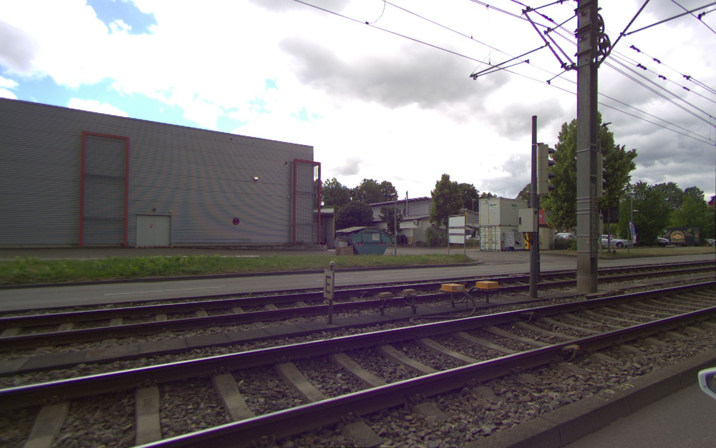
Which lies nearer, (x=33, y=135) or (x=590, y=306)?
(x=590, y=306)

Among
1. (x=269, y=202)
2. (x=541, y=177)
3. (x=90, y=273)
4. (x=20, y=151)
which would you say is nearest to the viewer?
(x=541, y=177)

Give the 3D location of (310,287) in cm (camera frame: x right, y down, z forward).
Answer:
(-122, 141, 892)

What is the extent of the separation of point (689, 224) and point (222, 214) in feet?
201

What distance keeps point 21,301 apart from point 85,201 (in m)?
20.7

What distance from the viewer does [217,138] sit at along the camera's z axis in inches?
1184

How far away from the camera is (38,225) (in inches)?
935

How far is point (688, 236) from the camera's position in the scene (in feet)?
169

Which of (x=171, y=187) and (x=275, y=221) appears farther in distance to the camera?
(x=275, y=221)

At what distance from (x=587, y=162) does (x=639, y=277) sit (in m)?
4.82

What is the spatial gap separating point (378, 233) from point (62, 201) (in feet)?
70.2

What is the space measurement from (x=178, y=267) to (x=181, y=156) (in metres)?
17.5

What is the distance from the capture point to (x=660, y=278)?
426 inches

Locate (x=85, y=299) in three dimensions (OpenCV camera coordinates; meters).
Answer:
(-6.16, 1.57, 8.23)

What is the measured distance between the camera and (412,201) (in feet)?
221

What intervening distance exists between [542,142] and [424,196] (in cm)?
5738

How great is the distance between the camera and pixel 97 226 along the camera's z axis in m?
25.5

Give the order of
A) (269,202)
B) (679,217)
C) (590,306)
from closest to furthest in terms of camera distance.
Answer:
(590,306), (269,202), (679,217)

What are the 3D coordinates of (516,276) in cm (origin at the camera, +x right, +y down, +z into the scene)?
(497, 151, 1171)

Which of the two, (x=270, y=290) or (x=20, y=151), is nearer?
(x=270, y=290)

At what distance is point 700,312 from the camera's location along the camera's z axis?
6.40 m

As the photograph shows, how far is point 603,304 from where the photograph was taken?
23.8 feet

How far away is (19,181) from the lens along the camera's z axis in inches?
918
